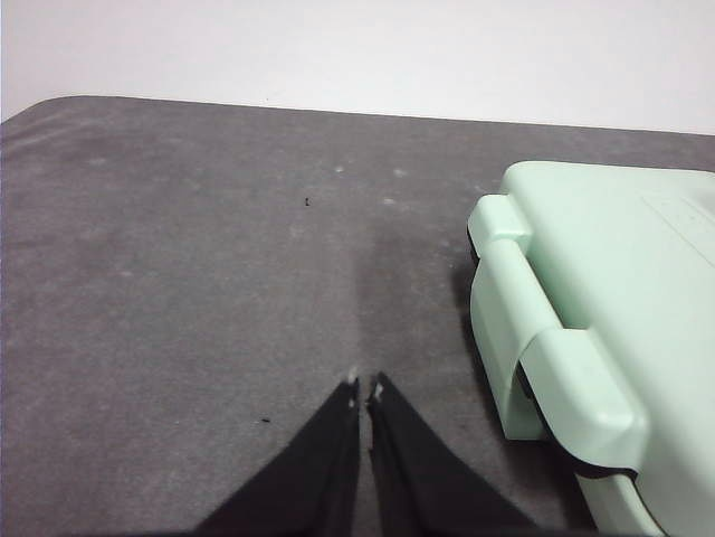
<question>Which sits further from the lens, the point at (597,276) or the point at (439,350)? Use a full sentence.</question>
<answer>Of the two, the point at (439,350) and the point at (597,276), the farther is the point at (439,350).</answer>
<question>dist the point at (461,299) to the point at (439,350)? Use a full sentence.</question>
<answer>The estimated distance from the point at (439,350) to the point at (461,299) is 57 millimeters.</answer>
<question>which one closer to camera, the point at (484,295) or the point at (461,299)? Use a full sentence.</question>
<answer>Between the point at (484,295) and the point at (461,299), the one closer to the camera is the point at (484,295).</answer>
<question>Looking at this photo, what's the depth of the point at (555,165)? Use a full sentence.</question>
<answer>The z-distance from the camera to the point at (555,165) is 334 millimeters.</answer>
